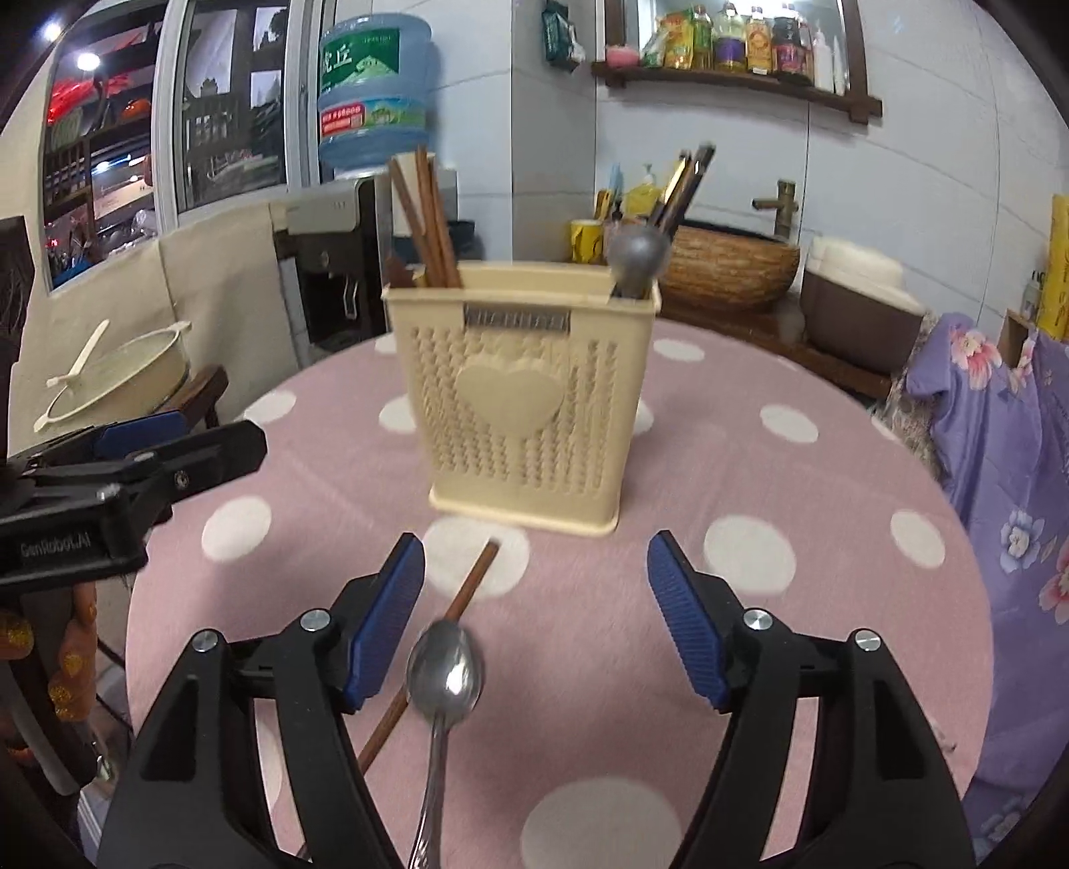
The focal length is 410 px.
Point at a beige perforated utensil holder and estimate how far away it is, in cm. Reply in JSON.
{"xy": [525, 366], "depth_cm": 20.3}
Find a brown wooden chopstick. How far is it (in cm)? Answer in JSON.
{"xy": [399, 704], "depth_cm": 16.5}
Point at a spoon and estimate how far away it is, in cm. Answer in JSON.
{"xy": [447, 671], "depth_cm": 17.2}
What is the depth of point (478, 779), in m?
0.136
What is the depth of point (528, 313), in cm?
18.7
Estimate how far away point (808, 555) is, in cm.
23.7
